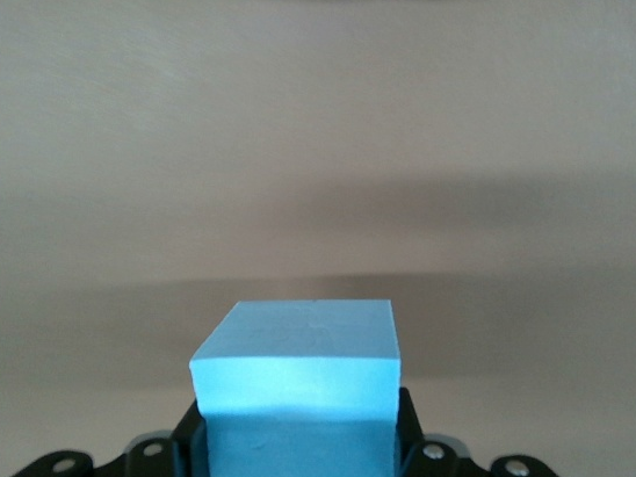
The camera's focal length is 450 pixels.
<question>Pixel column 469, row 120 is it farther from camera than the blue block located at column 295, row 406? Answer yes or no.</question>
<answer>Yes.</answer>
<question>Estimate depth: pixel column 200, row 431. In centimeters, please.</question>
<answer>13.1 cm.</answer>
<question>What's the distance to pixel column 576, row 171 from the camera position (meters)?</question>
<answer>0.246 m.</answer>
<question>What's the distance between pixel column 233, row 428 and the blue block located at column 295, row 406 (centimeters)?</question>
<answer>2.1 cm.</answer>
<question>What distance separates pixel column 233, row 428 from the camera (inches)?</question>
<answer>5.5 in.</answer>
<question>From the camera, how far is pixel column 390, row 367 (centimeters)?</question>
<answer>13.0 cm.</answer>
